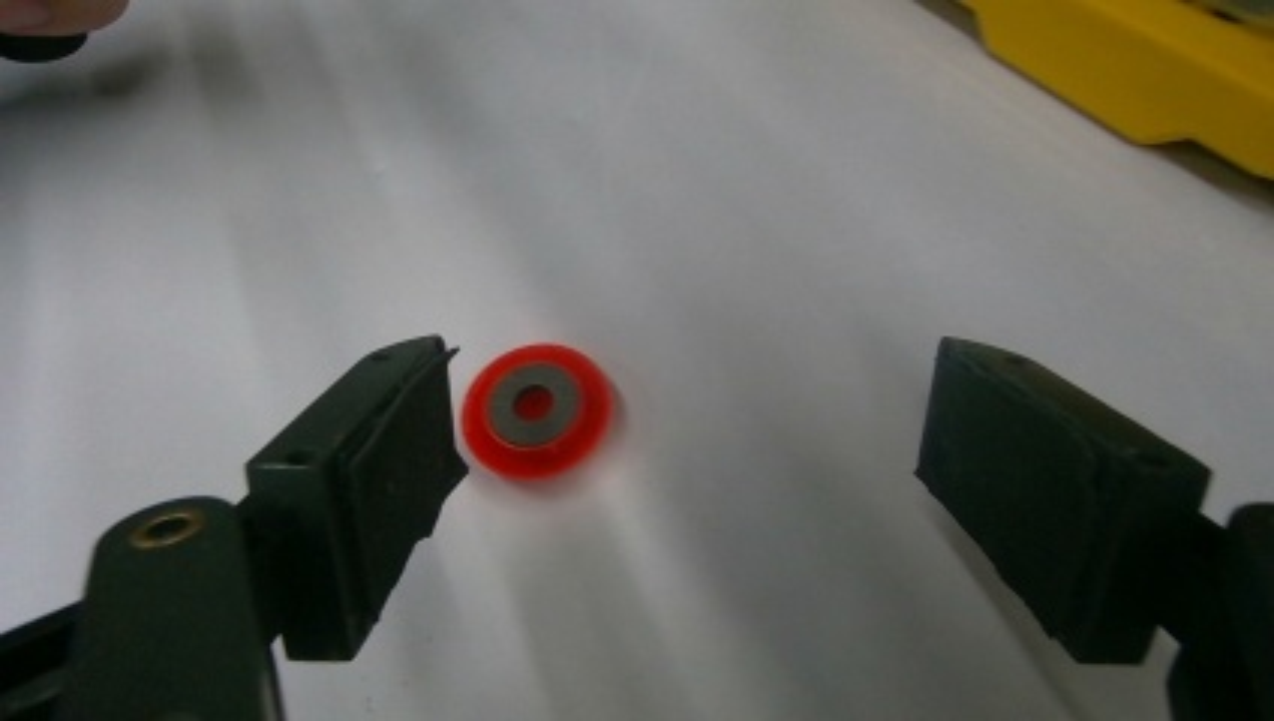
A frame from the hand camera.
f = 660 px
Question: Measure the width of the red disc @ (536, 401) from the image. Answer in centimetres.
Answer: Approximately 2.8 cm

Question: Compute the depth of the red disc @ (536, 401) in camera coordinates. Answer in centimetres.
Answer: Approximately 12.7 cm

